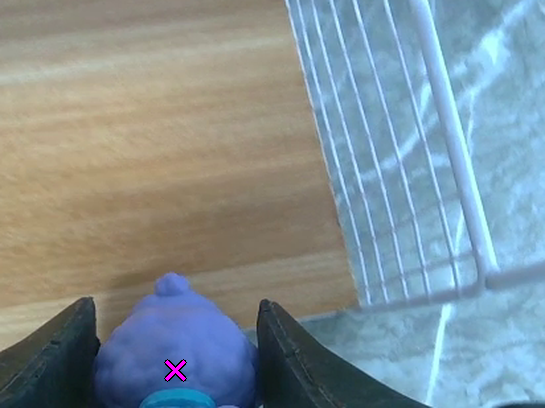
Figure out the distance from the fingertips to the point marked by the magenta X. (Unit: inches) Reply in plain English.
The point marked by the magenta X is located 1.5 inches from the end effector's fingertips.

